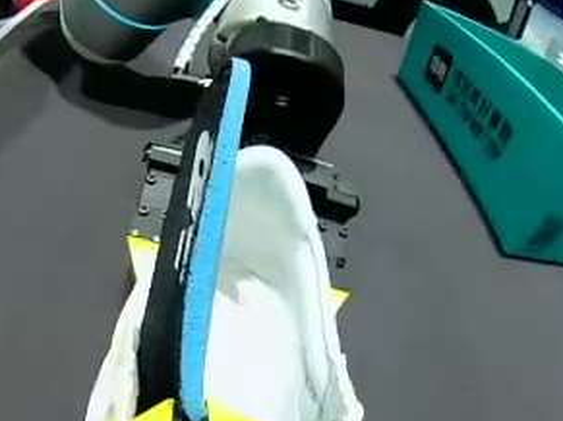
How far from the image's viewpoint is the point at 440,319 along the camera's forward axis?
0.288 m

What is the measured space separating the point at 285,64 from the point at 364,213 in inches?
7.32

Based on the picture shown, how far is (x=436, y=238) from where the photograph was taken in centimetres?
35.6

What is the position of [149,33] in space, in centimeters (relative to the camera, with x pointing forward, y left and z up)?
(34.1, 11.3, 16.7)

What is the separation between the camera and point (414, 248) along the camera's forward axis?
0.337m

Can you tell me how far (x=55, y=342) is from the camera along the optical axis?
19.9 centimetres

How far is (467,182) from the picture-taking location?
44.1 cm

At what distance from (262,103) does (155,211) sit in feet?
0.266

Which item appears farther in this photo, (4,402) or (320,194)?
(320,194)

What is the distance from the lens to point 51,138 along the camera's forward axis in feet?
1.080

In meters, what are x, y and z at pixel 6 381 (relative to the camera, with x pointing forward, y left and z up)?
(0.172, 0.147, -0.093)

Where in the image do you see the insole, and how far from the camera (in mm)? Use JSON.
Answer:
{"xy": [211, 215], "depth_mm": 122}

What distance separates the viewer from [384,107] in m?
0.526

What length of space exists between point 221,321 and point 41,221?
0.566ft

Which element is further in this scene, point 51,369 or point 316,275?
point 51,369

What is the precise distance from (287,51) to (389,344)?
0.193 metres

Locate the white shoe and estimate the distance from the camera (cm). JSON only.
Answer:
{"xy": [281, 290], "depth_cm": 17.8}

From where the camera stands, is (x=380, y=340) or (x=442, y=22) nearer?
(x=380, y=340)

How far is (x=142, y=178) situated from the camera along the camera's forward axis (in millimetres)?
314
